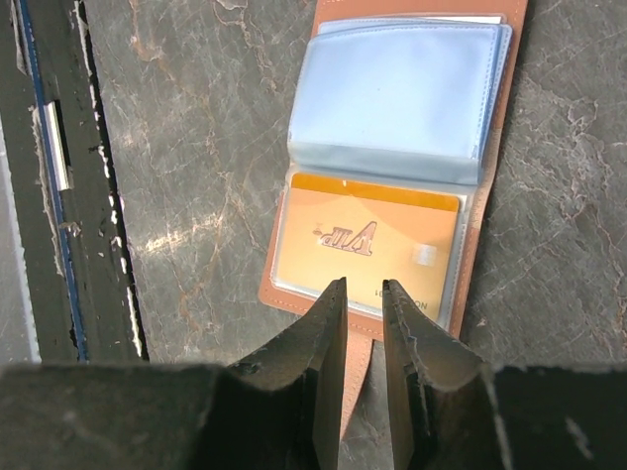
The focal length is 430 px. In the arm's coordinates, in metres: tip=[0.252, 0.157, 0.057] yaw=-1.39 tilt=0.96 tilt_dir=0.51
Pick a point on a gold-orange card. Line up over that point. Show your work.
Gold-orange card: at (365, 232)
Going straight down, the gripper lands at: (411, 276)
Error right in the picture ≈ -0.018 m
Error up in the picture ≈ 0.020 m
Picture right, in the arm's axes = (cos(yaw), sin(yaw)) = (cos(-1.39), sin(-1.39)) = (0.180, -0.984)
Picture up, in the arm's axes = (-sin(yaw), cos(yaw)) = (0.984, 0.180)
Move = error right · picture right + error up · picture up = -0.018 · (0.180, -0.984) + 0.020 · (0.984, 0.180) = (0.016, 0.021) m
Goal = tip + move = (0.252, 0.157) + (0.016, 0.021) = (0.268, 0.178) m
Distance to move = √(0.016² + 0.021²) = 0.026 m
Lined up to begin with (within 0.02 m)? 0.026 ≥ 0.02, so no
